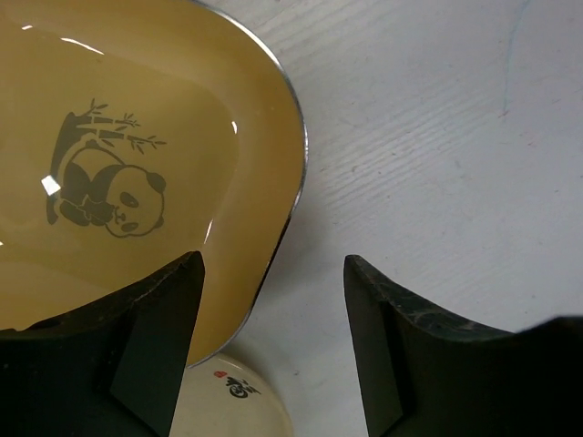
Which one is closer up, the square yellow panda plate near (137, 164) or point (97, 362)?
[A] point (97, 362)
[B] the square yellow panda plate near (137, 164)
[A]
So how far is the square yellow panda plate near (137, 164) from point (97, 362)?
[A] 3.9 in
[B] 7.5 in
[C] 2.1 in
[A]
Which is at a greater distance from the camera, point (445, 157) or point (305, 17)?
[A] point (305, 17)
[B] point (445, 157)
[B]
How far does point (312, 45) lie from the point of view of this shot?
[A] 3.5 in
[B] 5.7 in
[B]
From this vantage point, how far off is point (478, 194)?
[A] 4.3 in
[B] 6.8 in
[B]
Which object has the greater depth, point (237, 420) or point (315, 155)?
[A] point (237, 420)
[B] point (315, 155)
[A]
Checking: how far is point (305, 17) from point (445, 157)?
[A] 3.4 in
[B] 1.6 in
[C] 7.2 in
[A]
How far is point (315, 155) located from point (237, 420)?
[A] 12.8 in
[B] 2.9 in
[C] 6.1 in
[C]
